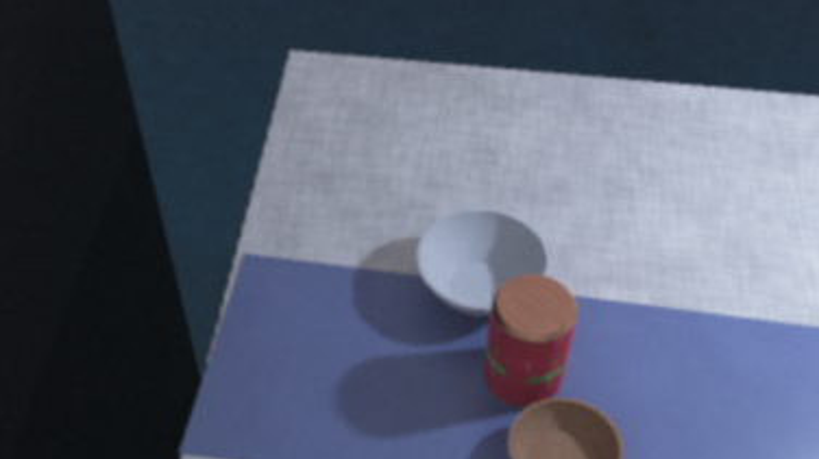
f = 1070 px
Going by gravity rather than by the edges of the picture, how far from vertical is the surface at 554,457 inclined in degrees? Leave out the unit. 90
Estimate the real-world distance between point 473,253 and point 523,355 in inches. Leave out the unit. 7.6
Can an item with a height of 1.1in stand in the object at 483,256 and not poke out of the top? yep
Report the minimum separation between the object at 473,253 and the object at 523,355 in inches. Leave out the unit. 0.3
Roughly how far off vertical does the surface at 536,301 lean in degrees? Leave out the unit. 90
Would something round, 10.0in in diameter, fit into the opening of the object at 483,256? nope
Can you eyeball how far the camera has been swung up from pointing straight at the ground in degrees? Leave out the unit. 42
